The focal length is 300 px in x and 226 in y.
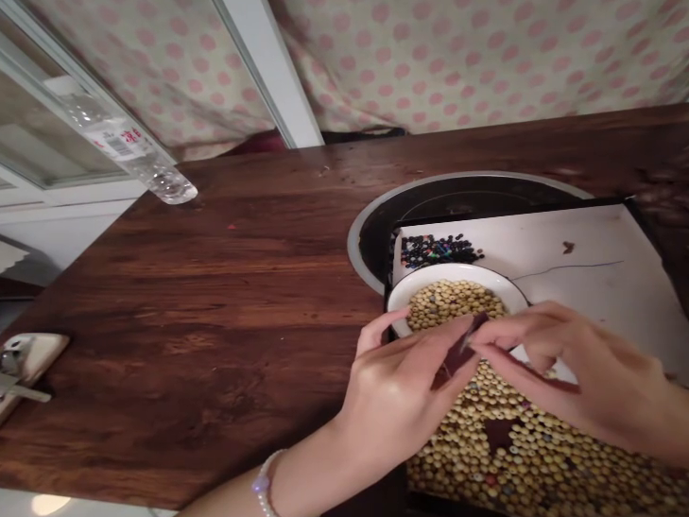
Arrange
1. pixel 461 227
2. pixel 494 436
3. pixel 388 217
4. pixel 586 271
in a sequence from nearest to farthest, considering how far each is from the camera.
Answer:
1. pixel 494 436
2. pixel 586 271
3. pixel 461 227
4. pixel 388 217

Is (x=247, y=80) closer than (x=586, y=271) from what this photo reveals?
No

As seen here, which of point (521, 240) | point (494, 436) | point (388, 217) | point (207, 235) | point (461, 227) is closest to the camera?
point (494, 436)

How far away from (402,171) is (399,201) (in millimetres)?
106

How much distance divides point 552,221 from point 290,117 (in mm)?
511

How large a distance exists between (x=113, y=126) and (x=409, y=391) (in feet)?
1.821

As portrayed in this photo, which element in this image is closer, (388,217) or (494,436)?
(494,436)

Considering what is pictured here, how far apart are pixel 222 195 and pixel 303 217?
20.2cm

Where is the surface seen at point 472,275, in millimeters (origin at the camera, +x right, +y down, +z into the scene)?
(117, 21, 260)

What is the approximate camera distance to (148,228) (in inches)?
20.40

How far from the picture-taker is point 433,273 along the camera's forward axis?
10.58 inches

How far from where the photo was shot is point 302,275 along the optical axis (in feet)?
1.190

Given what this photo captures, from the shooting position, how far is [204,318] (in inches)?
13.81

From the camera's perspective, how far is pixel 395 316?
198 mm

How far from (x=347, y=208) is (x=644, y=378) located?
0.386m

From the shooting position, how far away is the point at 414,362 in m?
0.152

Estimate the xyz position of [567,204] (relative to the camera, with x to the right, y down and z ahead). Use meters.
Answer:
(0.268, -0.086, 0.338)

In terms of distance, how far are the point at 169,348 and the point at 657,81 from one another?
0.918m

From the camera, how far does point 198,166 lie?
2.370ft

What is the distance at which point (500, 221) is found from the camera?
1.104 feet

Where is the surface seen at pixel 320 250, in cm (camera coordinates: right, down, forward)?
(-2.8, -1.3, 38.7)

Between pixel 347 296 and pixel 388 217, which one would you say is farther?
pixel 388 217

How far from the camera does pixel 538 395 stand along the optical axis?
0.150 metres
